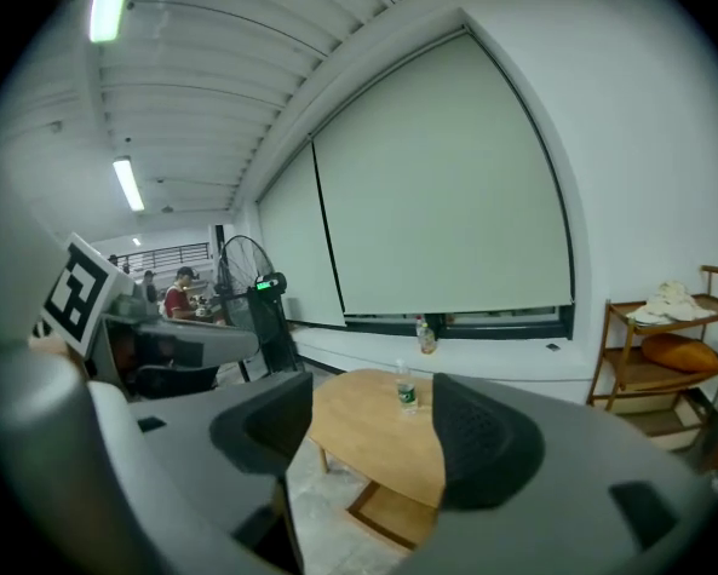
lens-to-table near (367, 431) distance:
1.9 ft
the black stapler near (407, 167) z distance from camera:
no black stapler in view
